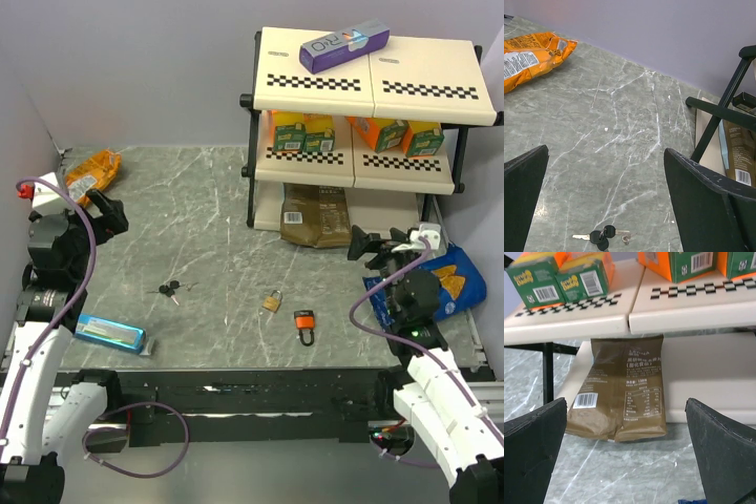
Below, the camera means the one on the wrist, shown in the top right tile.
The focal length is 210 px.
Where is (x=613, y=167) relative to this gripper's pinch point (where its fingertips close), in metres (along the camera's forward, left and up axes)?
(0.312, 0.021, -0.074)

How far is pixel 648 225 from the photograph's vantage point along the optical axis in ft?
1.42

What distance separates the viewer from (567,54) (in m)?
0.47

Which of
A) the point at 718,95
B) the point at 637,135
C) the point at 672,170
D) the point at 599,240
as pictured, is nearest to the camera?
the point at 672,170

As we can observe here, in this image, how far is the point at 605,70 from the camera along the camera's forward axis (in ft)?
1.95

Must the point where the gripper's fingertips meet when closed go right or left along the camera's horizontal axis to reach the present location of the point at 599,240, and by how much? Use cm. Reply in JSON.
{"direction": "left", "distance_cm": 3.8}

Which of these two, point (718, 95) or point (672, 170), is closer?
point (672, 170)

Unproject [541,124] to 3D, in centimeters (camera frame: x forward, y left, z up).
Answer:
(43.8, 19.4, 0.3)

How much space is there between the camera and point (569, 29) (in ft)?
1.91

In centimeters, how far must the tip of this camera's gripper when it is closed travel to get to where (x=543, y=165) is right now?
4.4

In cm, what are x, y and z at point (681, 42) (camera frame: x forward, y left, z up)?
(59.5, -14.5, 23.8)

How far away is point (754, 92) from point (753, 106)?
0.05 m

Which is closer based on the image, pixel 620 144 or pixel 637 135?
pixel 620 144

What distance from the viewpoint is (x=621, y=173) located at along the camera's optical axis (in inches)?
18.20

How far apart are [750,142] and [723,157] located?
0.288 feet

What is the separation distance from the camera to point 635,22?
0.55 metres

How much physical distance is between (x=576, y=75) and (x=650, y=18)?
0.804 ft

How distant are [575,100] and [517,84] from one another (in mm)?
136

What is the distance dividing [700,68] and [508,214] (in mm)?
684

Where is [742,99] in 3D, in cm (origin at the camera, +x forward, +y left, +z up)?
(74.6, -39.1, 9.3)

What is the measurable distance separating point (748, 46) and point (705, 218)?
1.701 feet

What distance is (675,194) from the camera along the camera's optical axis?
12.4cm

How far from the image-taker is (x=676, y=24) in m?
0.55

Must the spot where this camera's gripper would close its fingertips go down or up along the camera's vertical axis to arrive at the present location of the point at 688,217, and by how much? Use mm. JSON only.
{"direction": "down", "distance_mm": 26}

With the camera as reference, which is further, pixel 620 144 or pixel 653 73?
pixel 653 73

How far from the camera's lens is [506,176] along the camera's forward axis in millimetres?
89

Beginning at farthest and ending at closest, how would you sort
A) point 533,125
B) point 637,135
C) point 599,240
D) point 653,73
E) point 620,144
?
1. point 653,73
2. point 637,135
3. point 620,144
4. point 533,125
5. point 599,240
